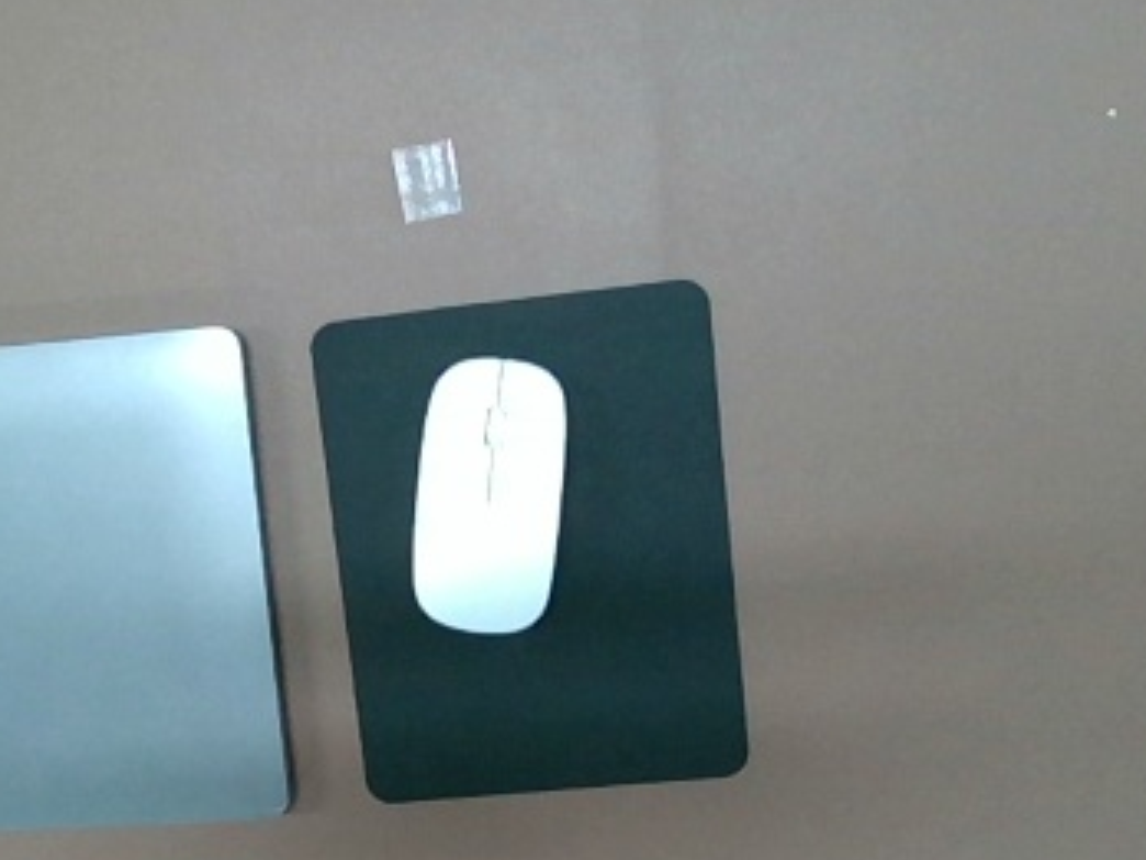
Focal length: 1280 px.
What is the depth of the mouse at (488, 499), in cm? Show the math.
True size ≈ 11.0 cm
Edge pixels: (480, 634), (498, 361)
Size in the image = sqrt((498 - 480)^2 + (634 - 361)^2) = 274 px
Distance = focal length * true size / size in the image = 1280 * 11.0 / 274 = 51.4 cm
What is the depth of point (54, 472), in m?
0.538
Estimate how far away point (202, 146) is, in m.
0.523
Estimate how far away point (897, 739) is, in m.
0.527
